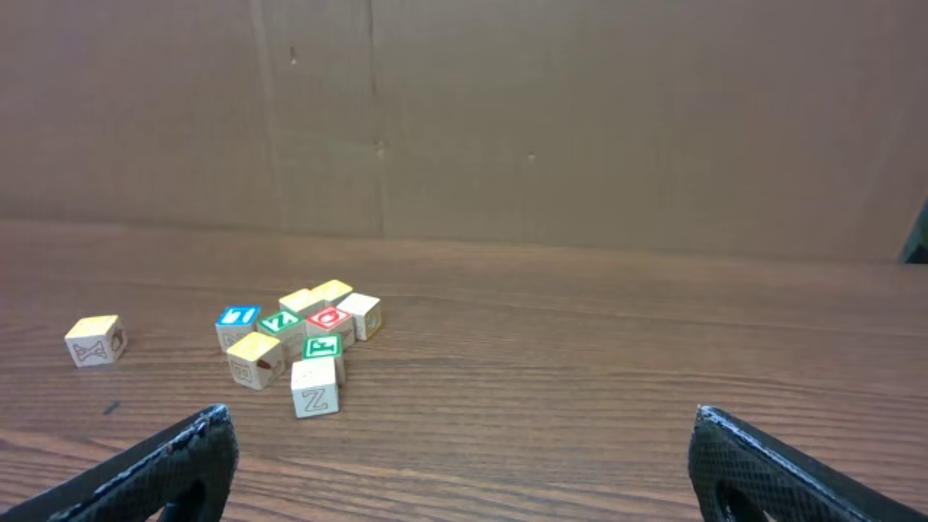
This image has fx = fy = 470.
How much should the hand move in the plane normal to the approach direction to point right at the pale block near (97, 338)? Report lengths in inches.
It's 11.9 inches left and 5.9 inches down.

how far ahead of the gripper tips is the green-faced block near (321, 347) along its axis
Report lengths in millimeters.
Something like 239 millimeters.

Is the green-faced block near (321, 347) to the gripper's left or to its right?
Left!

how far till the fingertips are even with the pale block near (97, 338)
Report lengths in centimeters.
Around 25.2 centimeters to go.

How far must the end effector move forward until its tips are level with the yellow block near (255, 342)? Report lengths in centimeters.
About 24.4 centimeters, forward only.

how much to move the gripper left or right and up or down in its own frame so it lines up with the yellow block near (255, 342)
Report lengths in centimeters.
Shift 16.6 centimeters left and 14.7 centimeters down.

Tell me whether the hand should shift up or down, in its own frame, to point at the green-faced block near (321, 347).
Move the gripper down.

